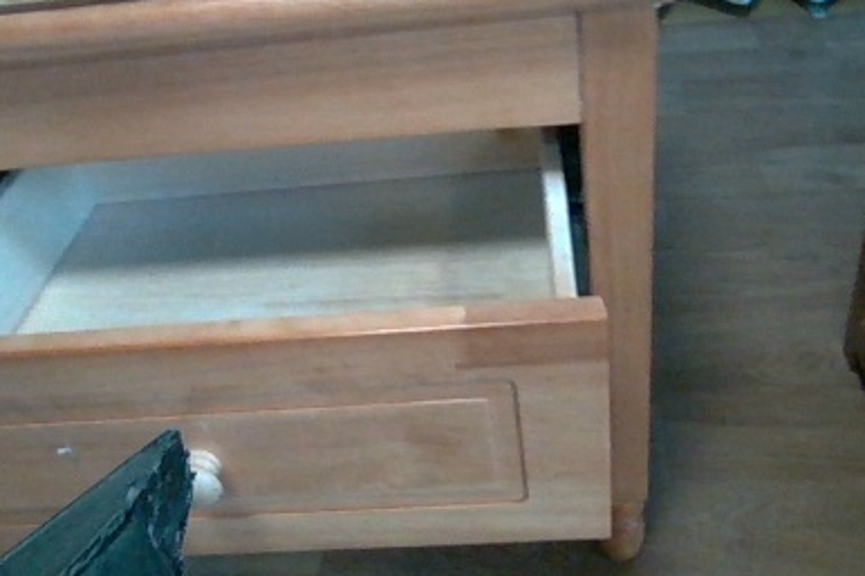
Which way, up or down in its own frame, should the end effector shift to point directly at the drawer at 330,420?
Down.

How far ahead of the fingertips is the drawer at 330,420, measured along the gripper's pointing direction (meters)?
Approximately 0.222 m.

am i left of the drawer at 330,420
No

